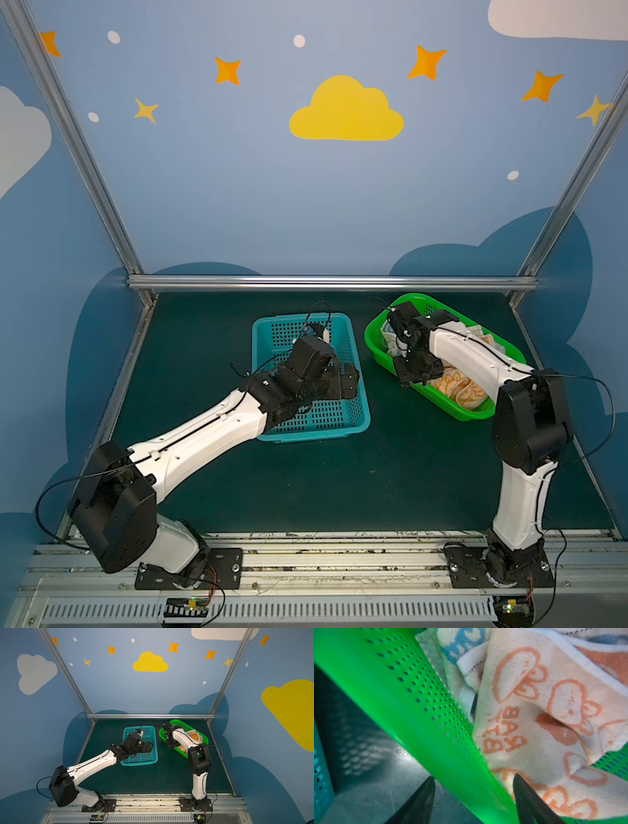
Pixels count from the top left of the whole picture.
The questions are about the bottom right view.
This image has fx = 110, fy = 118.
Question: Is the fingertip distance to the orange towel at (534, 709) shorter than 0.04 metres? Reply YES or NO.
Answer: NO.

